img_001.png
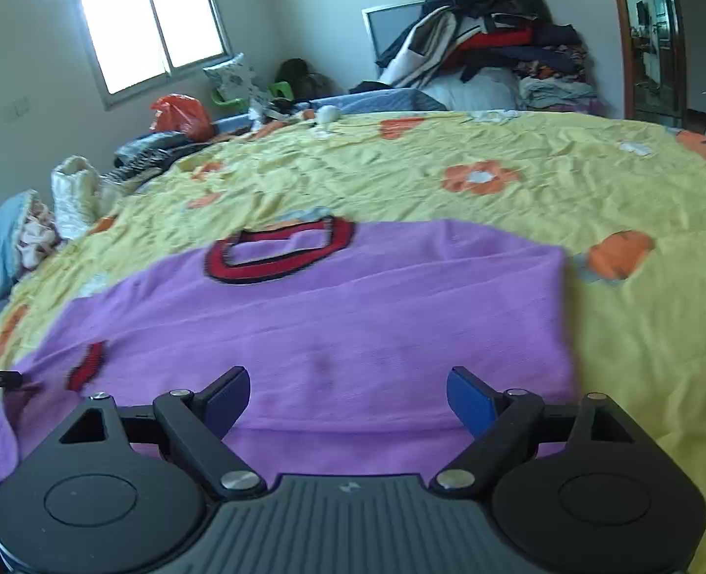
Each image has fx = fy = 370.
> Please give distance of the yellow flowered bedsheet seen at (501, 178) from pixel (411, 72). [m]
1.71
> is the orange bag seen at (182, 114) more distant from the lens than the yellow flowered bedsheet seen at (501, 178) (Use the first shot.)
Yes
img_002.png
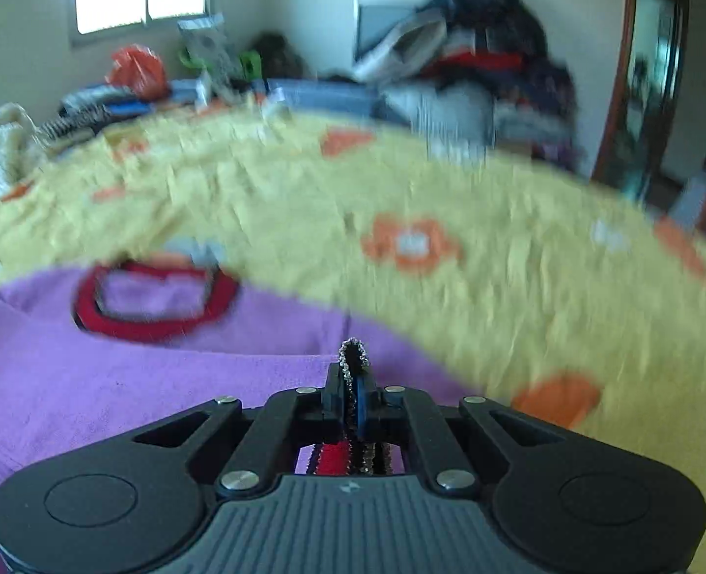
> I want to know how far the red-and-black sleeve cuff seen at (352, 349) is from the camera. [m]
0.12
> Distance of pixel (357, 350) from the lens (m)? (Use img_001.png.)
0.23
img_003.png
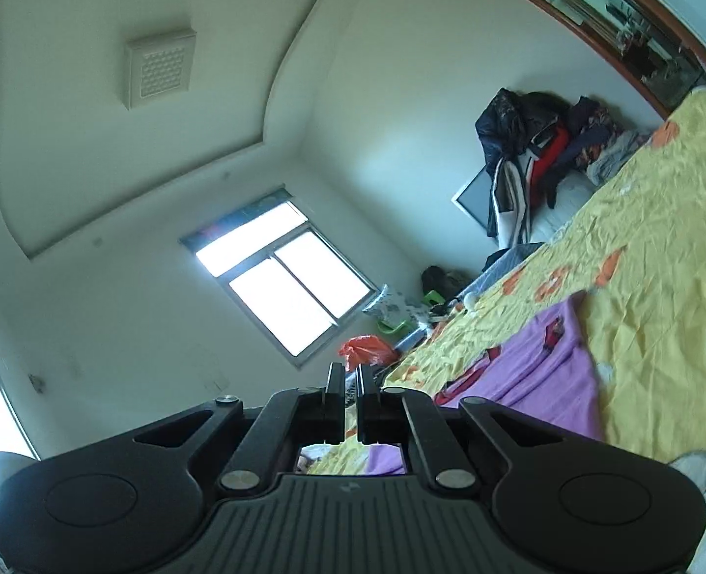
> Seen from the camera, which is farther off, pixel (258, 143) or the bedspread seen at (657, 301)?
pixel (258, 143)
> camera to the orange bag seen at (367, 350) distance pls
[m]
2.14
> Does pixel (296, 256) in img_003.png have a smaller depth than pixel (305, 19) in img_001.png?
No
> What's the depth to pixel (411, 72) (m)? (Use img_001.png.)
1.75
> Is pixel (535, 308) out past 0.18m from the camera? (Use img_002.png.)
Yes
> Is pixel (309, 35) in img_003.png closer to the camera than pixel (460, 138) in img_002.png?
No
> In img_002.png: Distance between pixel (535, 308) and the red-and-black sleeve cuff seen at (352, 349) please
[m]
0.23
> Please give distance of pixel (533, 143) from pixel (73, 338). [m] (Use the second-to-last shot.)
1.98
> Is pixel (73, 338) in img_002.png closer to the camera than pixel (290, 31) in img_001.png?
Yes
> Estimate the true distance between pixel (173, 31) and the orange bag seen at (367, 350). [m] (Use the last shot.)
2.37
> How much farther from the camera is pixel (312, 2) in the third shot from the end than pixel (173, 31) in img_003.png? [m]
0.61
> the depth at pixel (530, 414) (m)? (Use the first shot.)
0.08
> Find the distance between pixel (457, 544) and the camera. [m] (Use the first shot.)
0.04
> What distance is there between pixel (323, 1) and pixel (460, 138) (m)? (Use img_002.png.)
1.67
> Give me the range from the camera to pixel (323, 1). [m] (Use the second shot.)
2.15
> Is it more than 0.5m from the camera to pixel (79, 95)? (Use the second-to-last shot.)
Yes
